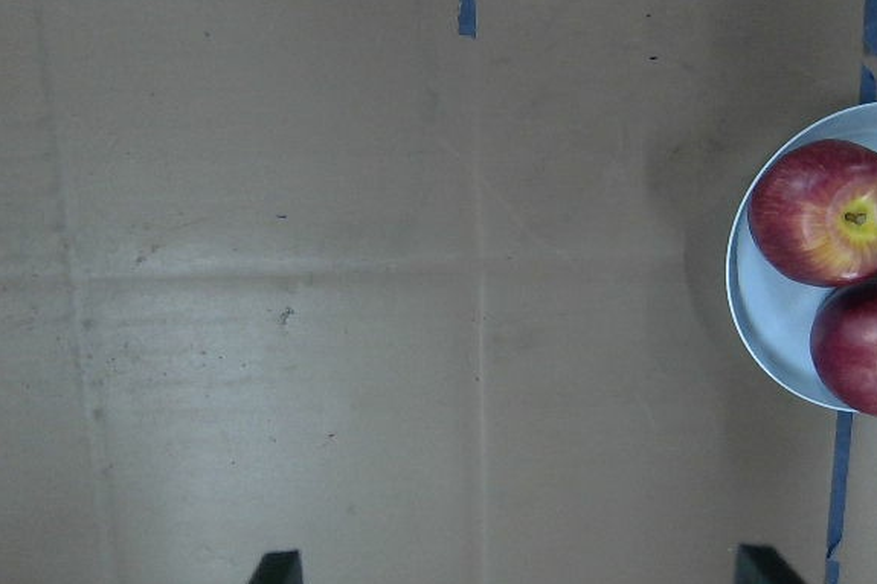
Prompt: If someone wants to set a spoon beside the apple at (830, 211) on the same side as the gripper, which side, right or left, in the camera's view should they use?
Response: Left

Prompt: Would the NumPy slice img[:, :img.shape[1] // 2] include the part of the plate at (772, 308)?
Response: No

